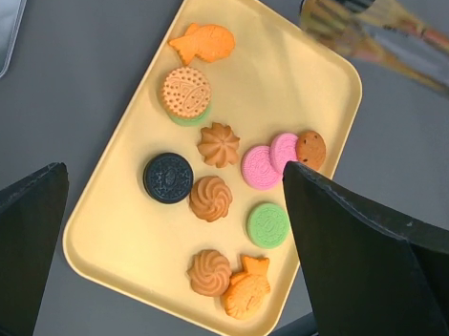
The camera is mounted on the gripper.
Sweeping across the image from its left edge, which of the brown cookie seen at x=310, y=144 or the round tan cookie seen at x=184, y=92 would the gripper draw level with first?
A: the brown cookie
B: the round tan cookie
B: the round tan cookie
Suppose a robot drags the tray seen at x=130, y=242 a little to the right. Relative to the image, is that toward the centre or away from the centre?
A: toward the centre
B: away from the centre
A: toward the centre
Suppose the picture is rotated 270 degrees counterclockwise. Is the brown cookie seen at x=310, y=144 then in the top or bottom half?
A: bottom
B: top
A: bottom
